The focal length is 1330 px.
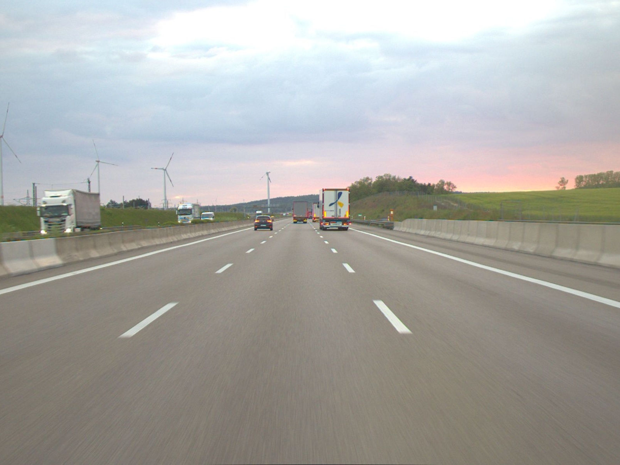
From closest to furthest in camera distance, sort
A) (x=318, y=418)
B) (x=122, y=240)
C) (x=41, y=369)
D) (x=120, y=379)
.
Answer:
(x=318, y=418), (x=120, y=379), (x=41, y=369), (x=122, y=240)

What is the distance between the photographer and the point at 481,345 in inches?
618

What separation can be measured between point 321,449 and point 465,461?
3.23ft

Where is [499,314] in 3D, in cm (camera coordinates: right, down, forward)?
(287, 124, 2016)

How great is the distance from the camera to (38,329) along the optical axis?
1805 centimetres

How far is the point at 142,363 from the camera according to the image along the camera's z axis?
1380 cm

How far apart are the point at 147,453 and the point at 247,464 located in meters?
0.80

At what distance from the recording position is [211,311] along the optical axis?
830 inches

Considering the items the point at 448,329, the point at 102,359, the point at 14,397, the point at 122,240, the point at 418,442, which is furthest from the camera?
the point at 122,240

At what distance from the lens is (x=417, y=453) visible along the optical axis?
28.6 feet

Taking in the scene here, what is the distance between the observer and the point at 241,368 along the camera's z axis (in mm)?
13461

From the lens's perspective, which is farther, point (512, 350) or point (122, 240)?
point (122, 240)

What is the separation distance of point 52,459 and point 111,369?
500cm

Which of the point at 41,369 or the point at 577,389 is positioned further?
the point at 41,369

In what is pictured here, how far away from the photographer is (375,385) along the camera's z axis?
476 inches

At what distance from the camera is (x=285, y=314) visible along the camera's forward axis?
20.3 meters

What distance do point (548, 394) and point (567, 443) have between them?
245 cm

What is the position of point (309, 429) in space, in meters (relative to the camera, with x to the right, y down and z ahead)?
(-0.01, 1.41, 9.55)

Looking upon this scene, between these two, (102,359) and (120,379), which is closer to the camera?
(120,379)

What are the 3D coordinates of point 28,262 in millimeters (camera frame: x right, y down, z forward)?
(-7007, 740, 33087)

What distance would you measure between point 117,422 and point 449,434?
8.17 ft

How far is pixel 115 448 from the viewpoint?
8763mm

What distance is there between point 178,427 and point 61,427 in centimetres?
86
